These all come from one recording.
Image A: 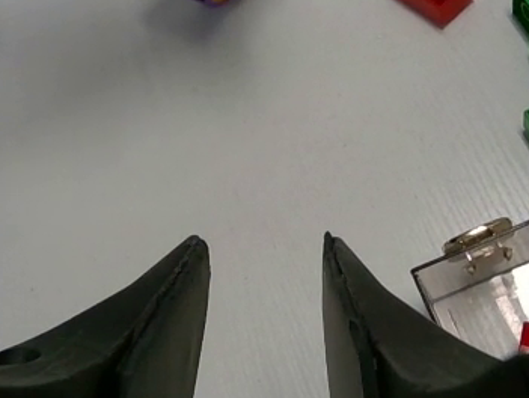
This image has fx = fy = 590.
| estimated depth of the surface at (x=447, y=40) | 40.3 cm. |
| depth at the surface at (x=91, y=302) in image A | 42.7 cm. |
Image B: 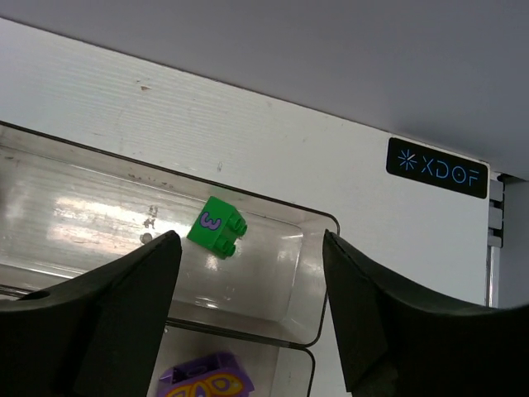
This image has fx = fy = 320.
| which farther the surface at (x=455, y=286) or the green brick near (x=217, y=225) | The surface at (x=455, y=286). |
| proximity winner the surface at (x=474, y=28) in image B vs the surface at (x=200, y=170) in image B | The surface at (x=474, y=28) in image B. |
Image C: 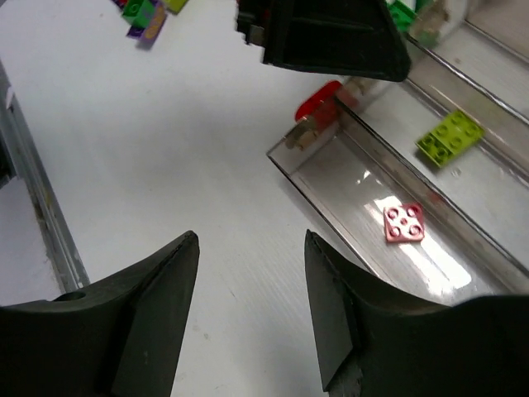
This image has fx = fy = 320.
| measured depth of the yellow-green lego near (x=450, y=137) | 28.5 cm. |
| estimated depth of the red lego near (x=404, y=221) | 29.0 cm. |
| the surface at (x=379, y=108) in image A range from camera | 40.2 cm. |
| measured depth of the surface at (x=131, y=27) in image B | 21.3 cm. |
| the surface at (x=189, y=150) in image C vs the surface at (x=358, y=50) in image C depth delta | 22.5 cm. |
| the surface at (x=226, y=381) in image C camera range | 32.4 cm. |
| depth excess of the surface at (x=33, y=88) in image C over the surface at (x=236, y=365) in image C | 22.3 cm. |
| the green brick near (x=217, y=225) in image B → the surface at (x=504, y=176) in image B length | 31.3 cm. |
